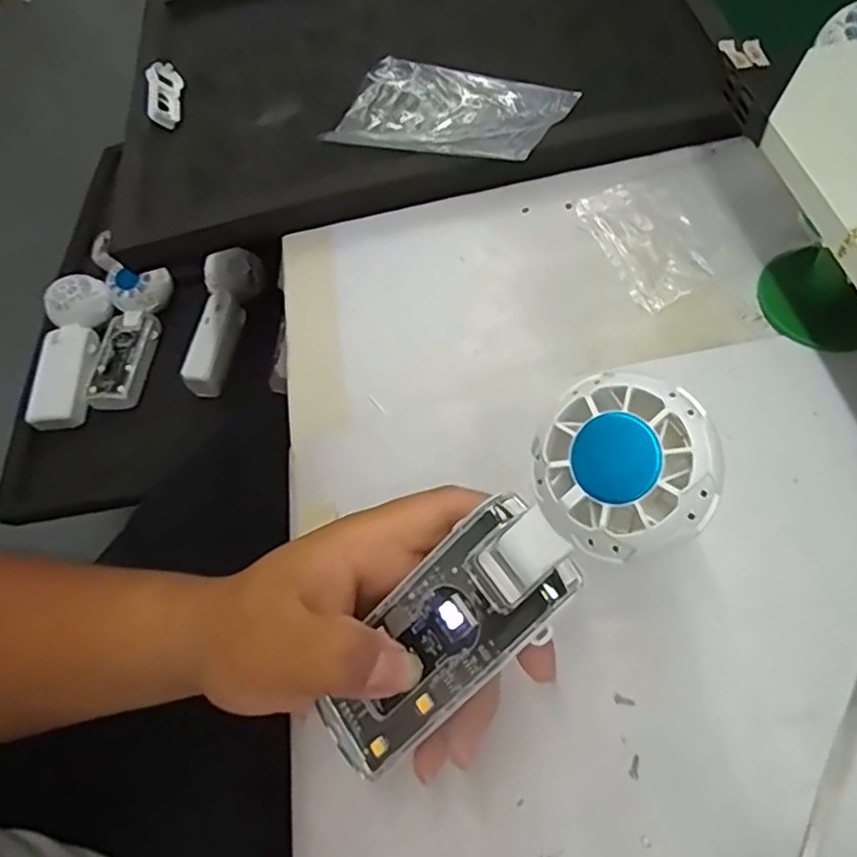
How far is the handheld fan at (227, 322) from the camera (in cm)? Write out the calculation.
Edge pixels: (239, 248), (206, 398)
Physical size ≈ 16.1 cm
Apparent size = √((239 - 206)² + (398 - 248)²) = 154 px
Focal length ≈ 640 px
Depth = focal length · physical size / apparent size = 640 · 16.1 / 154 = 66.9 cm
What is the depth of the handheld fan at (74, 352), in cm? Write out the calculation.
Edge pixels: (83, 274), (57, 430)
Physical size ≈ 16.4 cm
Apparent size = √((83 - 57)² + (430 - 274)²) = 158 px
Depth = focal length · physical size / apparent size = 640 · 16.4 / 158 = 66.4 cm
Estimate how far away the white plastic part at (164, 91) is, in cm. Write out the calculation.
Edge pixels: (163, 61), (167, 131)
Physical size ≈ 5.1 cm
Apparent size = √((167 - 163)² + (131 - 61)²) = 70 px
Depth = focal length · physical size / apparent size = 640 · 5.1 / 70 = 46.6 cm
